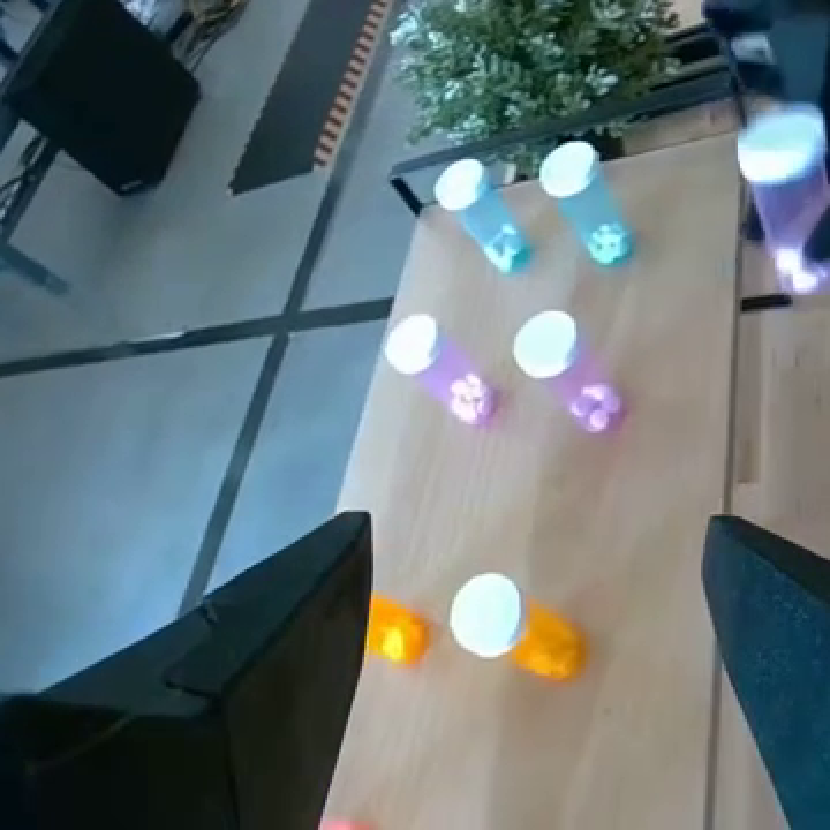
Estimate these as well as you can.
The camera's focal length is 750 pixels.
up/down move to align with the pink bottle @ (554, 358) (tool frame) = Down by 20 mm.
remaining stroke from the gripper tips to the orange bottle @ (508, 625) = 107 mm.
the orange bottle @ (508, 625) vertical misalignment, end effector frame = Down by 88 mm.
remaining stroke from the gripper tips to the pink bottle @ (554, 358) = 182 mm.
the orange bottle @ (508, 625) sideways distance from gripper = Left by 3 mm.
